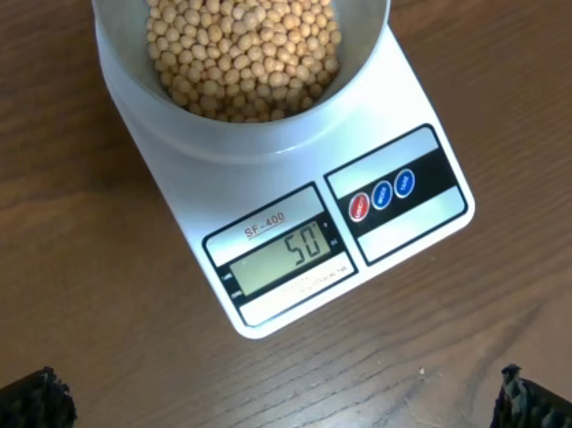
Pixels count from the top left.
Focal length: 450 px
forward fingertip travel left to the display at (290, 249) (centimetres): 14.2
move to the scale at (408, 96) in tool frame (centimetres; count right and down and forward as positive): (+6.8, -3.9, +18.4)
left/right shift for the display at (290, 249) (centimetres; positive means right): +0.3
